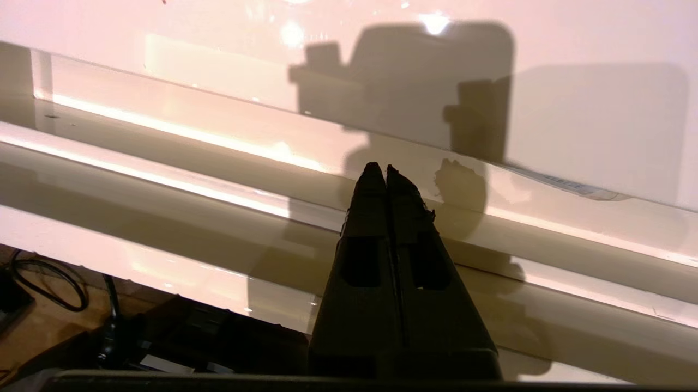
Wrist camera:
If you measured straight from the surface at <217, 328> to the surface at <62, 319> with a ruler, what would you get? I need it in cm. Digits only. 36.2
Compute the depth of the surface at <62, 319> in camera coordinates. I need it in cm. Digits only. 66.7
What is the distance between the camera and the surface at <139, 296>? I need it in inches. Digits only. 24.7
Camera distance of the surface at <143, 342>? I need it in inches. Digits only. 18.8
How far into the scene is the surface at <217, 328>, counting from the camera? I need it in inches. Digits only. 21.7
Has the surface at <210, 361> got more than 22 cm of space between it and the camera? yes
